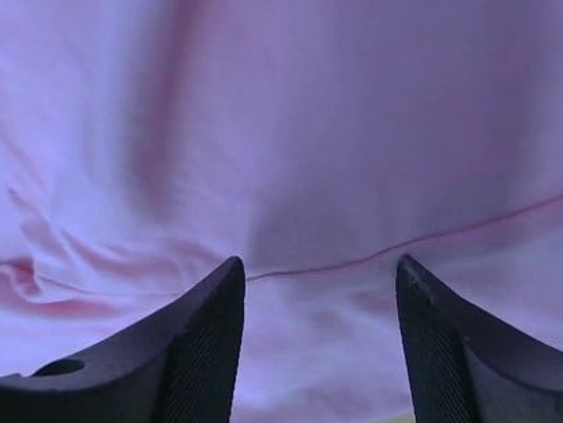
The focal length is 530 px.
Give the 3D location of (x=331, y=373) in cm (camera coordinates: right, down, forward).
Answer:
(1.7, 5.3, 17.4)

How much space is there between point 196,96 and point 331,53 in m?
0.04

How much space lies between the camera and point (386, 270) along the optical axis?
0.15 m

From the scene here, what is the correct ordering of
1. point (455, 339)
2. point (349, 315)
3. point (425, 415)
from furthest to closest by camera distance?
point (349, 315), point (425, 415), point (455, 339)

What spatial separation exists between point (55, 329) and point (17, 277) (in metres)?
0.02

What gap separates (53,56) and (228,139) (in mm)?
51

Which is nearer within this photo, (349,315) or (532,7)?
(532,7)

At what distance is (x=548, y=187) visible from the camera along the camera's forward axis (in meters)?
0.12

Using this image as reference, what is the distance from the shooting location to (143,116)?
14.3 cm

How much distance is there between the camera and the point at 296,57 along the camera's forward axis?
0.12 metres

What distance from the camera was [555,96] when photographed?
0.11 meters

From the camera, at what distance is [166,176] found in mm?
152

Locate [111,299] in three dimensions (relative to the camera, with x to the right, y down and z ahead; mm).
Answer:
(-56, 29, 180)

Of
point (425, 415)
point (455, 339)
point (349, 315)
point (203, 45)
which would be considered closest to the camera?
point (455, 339)

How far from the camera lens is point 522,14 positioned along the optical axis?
105mm

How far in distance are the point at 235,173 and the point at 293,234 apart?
0.93 inches

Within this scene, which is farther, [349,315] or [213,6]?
[349,315]

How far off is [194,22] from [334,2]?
35mm

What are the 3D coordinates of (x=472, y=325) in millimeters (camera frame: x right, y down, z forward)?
(34, 20, 92)

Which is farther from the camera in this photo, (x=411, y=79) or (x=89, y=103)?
(x=89, y=103)

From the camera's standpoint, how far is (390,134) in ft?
0.42

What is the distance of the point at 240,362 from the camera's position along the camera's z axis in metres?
0.18

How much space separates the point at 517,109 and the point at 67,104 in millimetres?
117
